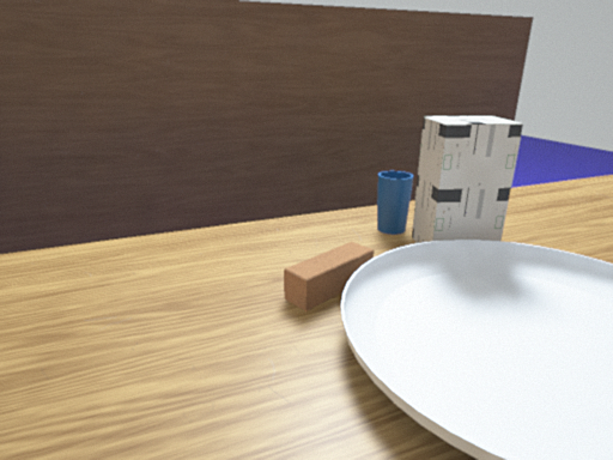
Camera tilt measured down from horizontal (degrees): 22 deg
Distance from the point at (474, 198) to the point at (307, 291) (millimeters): 167 mm
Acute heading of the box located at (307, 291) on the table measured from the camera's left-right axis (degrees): 43 deg
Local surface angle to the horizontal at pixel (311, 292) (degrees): 90 deg
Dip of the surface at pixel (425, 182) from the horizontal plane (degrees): 90 deg
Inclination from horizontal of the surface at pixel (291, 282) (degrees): 90 deg
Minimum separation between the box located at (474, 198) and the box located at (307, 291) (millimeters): 65 mm
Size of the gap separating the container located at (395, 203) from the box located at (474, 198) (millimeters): 10 mm
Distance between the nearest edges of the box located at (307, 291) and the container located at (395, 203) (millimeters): 87 mm
